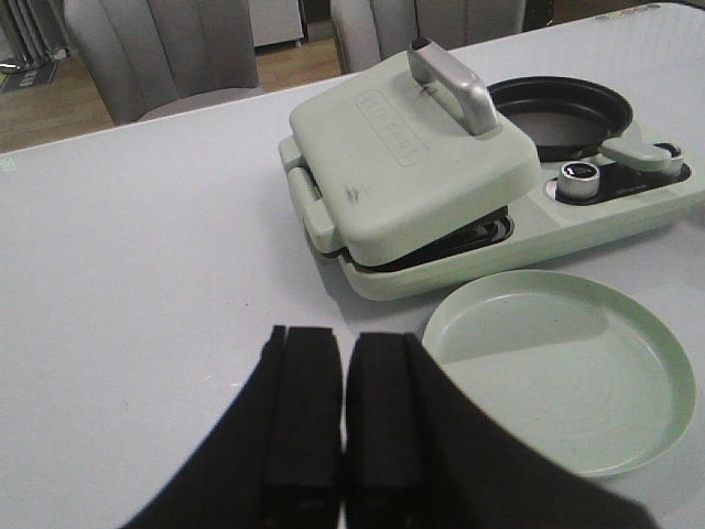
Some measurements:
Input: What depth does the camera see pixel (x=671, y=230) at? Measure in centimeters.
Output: 51.9
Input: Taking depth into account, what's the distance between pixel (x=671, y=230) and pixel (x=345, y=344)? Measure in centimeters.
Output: 33.1
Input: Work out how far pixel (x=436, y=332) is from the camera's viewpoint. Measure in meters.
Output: 0.430
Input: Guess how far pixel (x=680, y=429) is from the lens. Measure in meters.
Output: 0.345
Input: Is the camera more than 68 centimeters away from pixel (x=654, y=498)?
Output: nope
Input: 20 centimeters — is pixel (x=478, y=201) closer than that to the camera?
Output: nope
